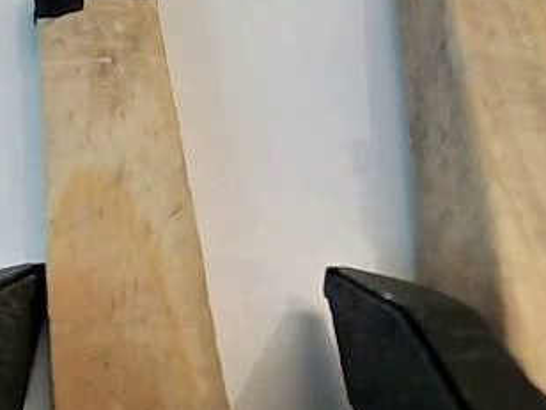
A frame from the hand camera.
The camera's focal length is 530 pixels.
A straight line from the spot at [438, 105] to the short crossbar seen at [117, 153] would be 68 millimeters long.
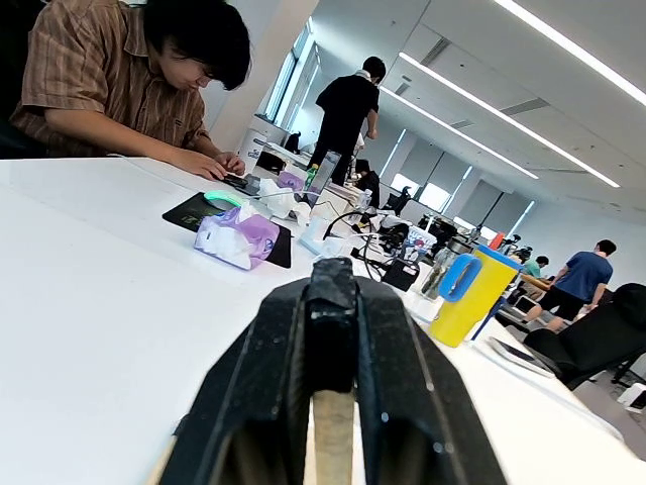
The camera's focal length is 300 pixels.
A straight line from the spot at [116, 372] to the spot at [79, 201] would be 330 millimeters long.
